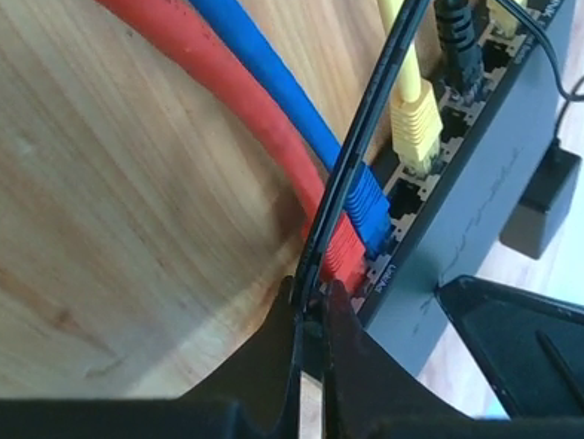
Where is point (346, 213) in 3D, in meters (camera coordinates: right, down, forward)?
(0.014, -0.001, 0.142)

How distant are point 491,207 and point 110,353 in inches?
6.07

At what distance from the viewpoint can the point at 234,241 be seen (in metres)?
0.138

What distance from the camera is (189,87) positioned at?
4.16 inches

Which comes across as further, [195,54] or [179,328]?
[179,328]

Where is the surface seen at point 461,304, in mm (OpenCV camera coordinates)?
(59, 30, 200)

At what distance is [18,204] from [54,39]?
2.5 cm

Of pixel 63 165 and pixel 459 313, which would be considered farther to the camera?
pixel 459 313

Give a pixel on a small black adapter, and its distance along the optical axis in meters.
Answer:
(544,203), 0.333 meters

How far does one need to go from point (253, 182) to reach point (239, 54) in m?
0.038

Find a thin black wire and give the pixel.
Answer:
(400, 48)

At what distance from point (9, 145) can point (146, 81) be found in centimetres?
2.5

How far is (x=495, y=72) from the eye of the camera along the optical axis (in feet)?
0.597

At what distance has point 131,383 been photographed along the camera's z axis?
5.04 inches

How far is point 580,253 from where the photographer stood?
2.568 ft

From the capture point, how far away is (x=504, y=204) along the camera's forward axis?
23.6 centimetres

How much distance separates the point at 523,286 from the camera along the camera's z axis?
0.603 metres

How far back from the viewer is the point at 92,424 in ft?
0.111

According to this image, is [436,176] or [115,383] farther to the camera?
[436,176]
